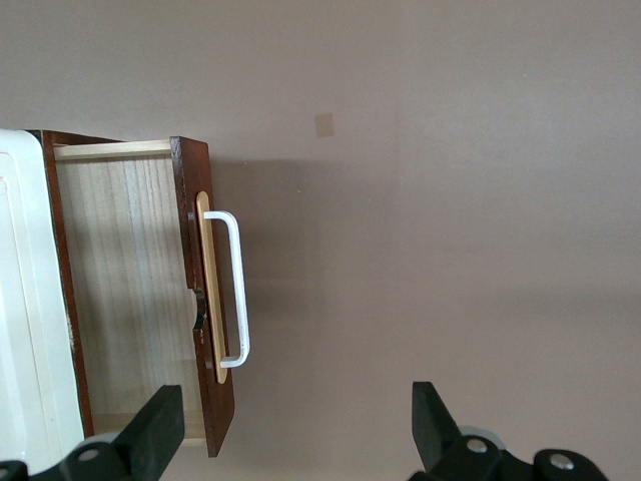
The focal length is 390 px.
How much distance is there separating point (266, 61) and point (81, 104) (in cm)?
25.9

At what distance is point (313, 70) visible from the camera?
492 millimetres

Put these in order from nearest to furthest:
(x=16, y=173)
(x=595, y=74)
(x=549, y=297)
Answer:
(x=16, y=173)
(x=595, y=74)
(x=549, y=297)

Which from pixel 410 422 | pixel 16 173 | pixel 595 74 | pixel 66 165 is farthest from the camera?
pixel 410 422

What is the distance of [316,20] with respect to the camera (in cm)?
47.9

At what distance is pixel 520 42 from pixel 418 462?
0.61m

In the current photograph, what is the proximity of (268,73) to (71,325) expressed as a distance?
36.5 cm

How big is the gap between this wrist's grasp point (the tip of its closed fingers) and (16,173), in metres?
0.30

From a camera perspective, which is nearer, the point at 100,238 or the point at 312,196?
the point at 100,238

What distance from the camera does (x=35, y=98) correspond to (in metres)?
0.52

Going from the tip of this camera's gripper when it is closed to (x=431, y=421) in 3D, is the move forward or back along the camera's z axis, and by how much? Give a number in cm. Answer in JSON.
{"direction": "back", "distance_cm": 4.3}

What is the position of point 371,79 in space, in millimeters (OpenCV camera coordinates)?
(60, -210, 490)

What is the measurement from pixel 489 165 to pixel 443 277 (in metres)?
0.16

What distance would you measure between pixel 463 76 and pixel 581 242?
269 mm

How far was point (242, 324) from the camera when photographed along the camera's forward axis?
41.0 centimetres

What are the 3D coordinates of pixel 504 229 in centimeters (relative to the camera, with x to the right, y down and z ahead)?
(24.2, -2.1, 51.9)

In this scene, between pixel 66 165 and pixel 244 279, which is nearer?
pixel 66 165

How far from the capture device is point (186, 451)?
24.68 inches

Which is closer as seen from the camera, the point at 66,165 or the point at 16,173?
the point at 16,173

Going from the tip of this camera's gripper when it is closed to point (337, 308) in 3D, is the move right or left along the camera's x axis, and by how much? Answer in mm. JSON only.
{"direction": "right", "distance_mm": 32}

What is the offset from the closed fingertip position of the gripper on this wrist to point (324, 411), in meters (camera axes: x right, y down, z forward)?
(0.013, 0.201, 0.431)

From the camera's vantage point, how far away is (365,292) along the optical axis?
549mm

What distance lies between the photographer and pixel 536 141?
1.615 feet

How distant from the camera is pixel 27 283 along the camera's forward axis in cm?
31.9

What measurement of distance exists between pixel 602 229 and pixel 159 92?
613mm

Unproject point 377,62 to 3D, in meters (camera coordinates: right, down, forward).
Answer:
(0.067, -0.230, 0.485)

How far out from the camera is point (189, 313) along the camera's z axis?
1.418 feet
